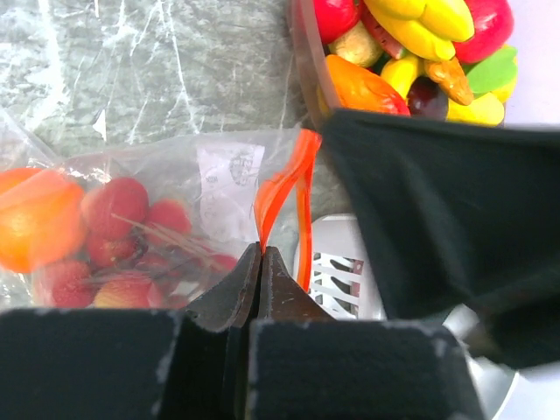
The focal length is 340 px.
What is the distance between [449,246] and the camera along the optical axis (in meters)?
0.10

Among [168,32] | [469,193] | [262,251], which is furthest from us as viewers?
[168,32]

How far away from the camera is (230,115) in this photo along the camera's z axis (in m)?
0.39

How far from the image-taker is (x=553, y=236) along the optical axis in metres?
0.08

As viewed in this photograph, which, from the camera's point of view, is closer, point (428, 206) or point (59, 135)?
point (428, 206)

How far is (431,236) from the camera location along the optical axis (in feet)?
0.33

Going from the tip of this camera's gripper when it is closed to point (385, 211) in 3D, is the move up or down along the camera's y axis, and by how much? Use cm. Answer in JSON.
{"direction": "up", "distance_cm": 1.8}

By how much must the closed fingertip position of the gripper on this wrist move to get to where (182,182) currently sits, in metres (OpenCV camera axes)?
(-0.094, -0.049, 0.208)

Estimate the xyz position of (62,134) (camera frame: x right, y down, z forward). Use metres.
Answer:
(-0.185, -0.067, 0.290)

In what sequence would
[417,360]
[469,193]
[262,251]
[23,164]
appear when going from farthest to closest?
[23,164] → [262,251] → [469,193] → [417,360]

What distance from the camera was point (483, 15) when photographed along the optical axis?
362mm

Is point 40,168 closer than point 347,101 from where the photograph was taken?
Yes

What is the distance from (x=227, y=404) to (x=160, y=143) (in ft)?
1.03

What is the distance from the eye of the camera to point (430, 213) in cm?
10.0

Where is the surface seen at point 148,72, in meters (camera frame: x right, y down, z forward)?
(-0.127, -0.136, 0.330)

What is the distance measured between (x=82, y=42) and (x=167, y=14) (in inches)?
3.51

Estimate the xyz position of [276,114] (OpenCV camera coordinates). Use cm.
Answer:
(-0.3, -12.1, 42.4)

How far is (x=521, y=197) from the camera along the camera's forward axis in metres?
0.09

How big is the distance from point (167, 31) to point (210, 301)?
13.32 inches

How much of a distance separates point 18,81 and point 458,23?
382 millimetres

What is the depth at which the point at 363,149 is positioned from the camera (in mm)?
115

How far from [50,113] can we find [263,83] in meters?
0.23

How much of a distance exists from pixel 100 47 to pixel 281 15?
0.22 m

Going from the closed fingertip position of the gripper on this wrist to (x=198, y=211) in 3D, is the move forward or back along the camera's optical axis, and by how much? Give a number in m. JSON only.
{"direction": "forward", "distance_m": 0.212}

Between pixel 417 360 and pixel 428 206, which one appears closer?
pixel 417 360

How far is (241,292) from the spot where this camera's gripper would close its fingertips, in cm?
5.8

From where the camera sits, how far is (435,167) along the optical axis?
100 mm
